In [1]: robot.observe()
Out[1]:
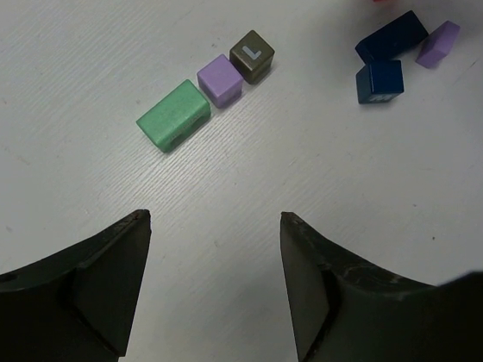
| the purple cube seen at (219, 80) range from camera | 11.4 in |
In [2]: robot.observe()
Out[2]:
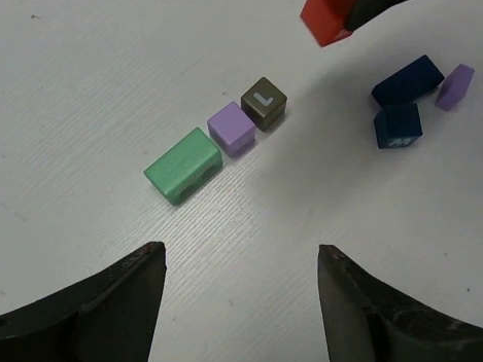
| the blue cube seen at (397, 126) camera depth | 13.3 in |
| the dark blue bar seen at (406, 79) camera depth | 14.4 in |
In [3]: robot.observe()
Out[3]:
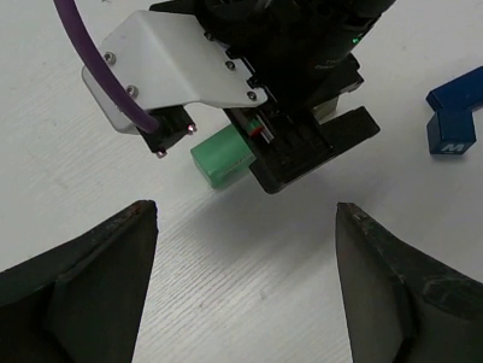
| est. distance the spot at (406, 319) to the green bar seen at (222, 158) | 12.3 in |
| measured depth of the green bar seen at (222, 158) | 15.1 in |
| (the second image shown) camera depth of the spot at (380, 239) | 13.5 in |
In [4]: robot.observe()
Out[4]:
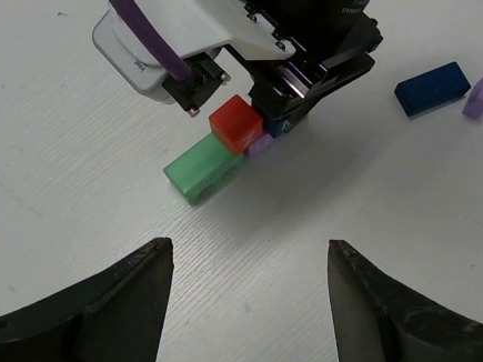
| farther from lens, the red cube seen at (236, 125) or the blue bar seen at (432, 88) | the blue bar |
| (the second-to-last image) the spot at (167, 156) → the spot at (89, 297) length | 12.8 in |
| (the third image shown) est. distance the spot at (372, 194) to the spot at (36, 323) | 13.8 in |
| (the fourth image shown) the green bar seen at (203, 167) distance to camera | 13.9 in |
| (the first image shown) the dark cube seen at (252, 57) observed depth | 11.5 in |
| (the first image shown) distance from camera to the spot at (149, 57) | 12.5 in |
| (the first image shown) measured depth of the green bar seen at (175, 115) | 11.3 in |
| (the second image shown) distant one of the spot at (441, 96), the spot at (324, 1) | the spot at (441, 96) |
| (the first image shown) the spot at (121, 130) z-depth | 12.3 in |
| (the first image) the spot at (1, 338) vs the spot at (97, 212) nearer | the spot at (1, 338) |
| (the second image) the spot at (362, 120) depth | 14.6 in |
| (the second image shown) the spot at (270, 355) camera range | 12.5 in |
